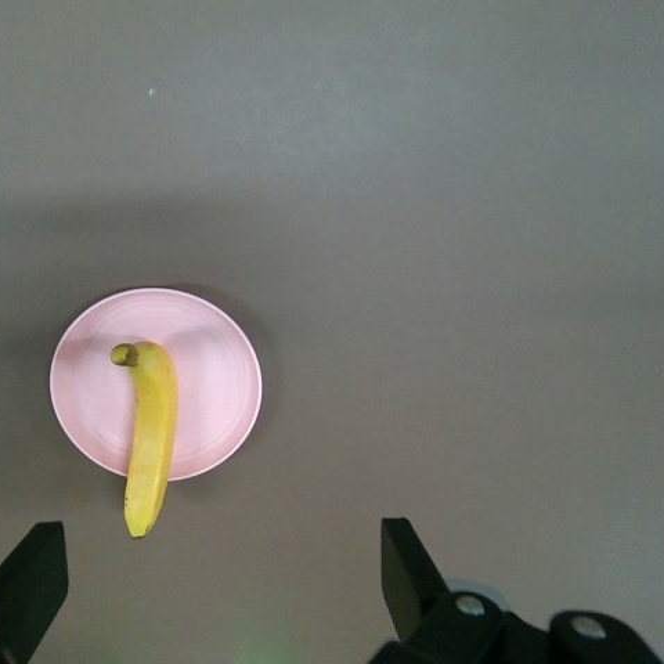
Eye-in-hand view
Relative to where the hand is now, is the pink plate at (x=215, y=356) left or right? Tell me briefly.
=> I'd say left.
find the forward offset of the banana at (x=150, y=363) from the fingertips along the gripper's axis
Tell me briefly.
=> Approx. 0.295 m.
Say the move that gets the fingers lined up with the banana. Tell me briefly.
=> Just 0.079 m to the left and 0.001 m up.
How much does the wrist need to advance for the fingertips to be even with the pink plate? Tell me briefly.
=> 0.348 m more.
